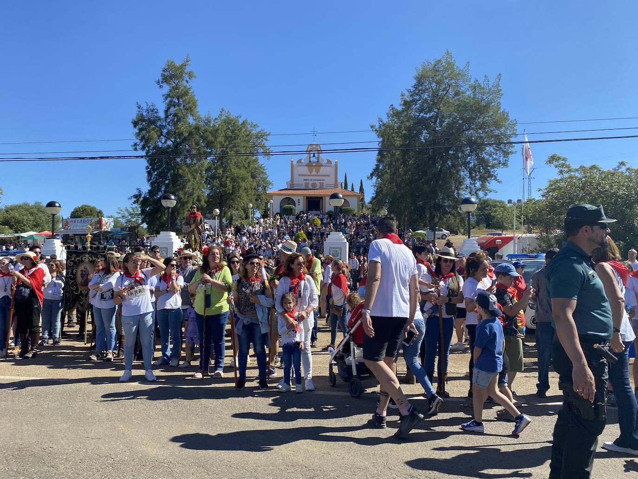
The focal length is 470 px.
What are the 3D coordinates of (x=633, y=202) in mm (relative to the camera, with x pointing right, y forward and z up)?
(14143, 21000, 1672)

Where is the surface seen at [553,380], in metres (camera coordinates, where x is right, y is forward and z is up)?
(3.34, 6.64, -2.01)

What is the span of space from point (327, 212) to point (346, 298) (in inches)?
2192

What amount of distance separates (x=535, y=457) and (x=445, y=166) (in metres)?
28.9

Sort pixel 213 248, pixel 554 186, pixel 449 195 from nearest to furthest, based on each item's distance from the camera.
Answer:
pixel 213 248
pixel 554 186
pixel 449 195

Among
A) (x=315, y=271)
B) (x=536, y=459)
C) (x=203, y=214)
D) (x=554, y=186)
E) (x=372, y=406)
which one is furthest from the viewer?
(x=203, y=214)

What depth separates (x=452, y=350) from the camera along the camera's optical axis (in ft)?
28.8

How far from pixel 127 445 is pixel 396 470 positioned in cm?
241

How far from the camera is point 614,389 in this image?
156 inches

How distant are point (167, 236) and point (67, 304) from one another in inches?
283

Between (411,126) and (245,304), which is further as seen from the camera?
(411,126)

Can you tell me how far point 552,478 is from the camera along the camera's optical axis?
3066 mm

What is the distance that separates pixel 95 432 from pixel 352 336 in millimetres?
3080

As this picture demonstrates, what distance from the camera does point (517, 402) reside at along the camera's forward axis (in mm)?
5484

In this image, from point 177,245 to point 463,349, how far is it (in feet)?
38.3

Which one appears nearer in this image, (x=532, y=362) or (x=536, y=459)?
(x=536, y=459)

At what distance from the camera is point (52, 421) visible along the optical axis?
193 inches

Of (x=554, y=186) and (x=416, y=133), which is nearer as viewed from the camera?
(x=554, y=186)

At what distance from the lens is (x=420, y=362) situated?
6.82m

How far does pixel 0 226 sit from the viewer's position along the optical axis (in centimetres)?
6344

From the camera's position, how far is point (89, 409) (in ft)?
17.5

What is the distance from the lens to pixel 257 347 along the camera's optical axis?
618 centimetres

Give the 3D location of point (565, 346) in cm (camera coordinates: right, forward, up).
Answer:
(150, 285, -65)
